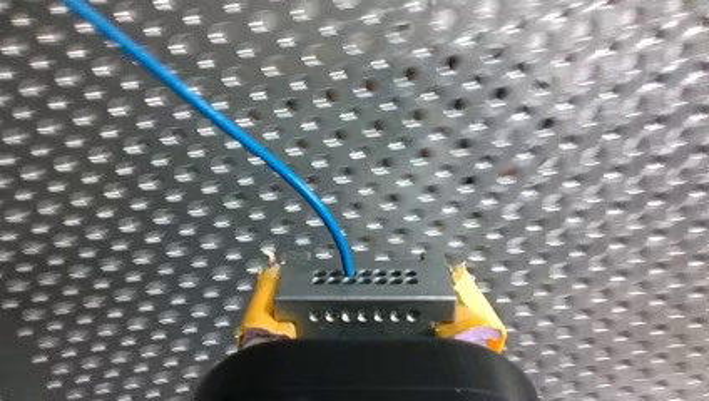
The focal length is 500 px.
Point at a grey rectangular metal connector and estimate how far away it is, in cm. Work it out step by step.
Position in the image: (387, 303)
Edges: (277, 294), (455, 298)
Size in the image = sqrt((455 - 277)^2 + (298 - 294)^2) = 178 px
Actual size: about 4.0 cm
Depth = focal length * actual size / size in the image = 500 * 4.0 / 178 = 11.2 cm
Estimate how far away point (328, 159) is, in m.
0.258
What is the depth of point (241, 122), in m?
0.251
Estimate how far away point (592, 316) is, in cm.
28.3
